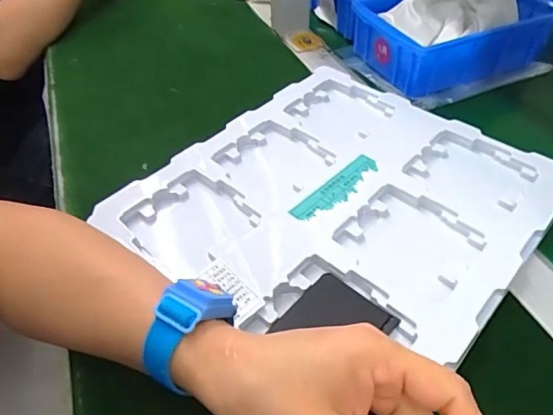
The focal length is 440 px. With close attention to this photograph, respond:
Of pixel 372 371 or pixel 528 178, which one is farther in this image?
pixel 528 178

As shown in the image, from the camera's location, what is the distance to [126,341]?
0.25 m

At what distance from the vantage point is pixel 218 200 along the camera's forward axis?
1.281 ft

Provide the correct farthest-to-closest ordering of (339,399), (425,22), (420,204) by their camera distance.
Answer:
(425,22), (420,204), (339,399)

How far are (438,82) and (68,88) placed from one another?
16.88 inches

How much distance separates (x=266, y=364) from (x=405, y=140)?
290mm

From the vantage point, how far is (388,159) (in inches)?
16.02

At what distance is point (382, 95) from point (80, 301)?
36.0 cm

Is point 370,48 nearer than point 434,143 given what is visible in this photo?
No

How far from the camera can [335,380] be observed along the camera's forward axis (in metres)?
0.19

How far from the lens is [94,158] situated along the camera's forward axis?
17.70 inches

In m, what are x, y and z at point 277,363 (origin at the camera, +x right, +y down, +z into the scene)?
(0.000, 0.068, 0.197)

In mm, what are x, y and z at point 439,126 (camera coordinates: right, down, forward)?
(159, -80, 438)

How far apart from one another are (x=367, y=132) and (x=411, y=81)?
0.09 metres

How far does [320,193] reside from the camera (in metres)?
0.38

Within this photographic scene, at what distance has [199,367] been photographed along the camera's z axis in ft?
0.69

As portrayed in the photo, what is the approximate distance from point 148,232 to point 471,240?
25.9 centimetres

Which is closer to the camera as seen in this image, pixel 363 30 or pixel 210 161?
pixel 210 161

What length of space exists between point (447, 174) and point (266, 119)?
0.595 feet

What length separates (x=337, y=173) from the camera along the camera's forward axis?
396 mm

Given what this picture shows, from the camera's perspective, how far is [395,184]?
0.39 metres

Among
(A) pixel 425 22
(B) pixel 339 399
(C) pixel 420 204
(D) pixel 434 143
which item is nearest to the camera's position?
(B) pixel 339 399

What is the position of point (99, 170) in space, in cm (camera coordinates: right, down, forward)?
(-18.1, -3.8, 44.7)
